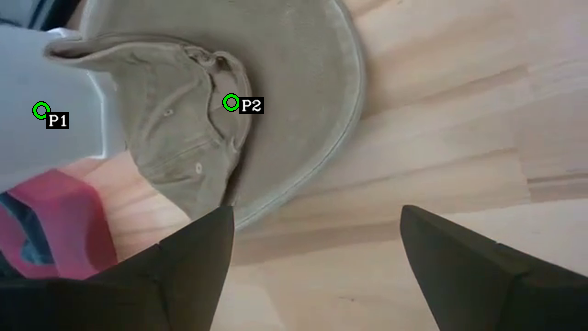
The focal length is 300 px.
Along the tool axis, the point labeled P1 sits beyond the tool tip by 5.1 inches.
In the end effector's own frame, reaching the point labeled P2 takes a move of 2.1 inches to the left, 1.0 inches up and 4.4 inches forward.
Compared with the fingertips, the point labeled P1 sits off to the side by 7.9 inches to the left.
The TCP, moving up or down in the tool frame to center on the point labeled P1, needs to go 0.7 inches up.
